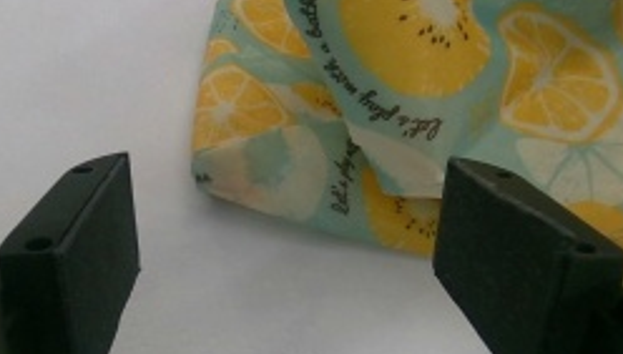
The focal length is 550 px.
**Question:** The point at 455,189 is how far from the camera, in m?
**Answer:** ~0.109 m

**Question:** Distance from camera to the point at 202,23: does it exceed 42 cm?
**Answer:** no

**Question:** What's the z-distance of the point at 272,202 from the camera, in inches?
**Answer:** ~7.0 in

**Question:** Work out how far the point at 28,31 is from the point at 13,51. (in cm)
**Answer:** ~1.4 cm

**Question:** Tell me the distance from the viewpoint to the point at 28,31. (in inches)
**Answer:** ~9.1 in

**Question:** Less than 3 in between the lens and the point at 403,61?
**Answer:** no

